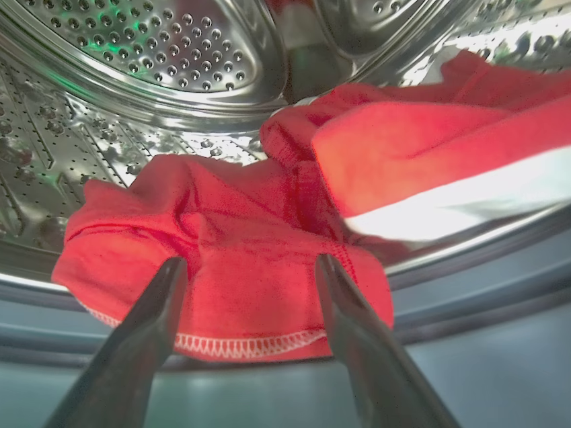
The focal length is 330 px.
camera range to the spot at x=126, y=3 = 0.30 metres
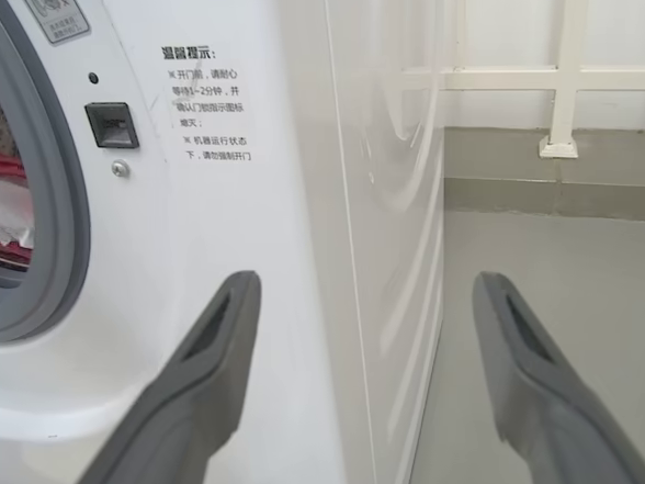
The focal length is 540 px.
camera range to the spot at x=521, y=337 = 0.09 metres
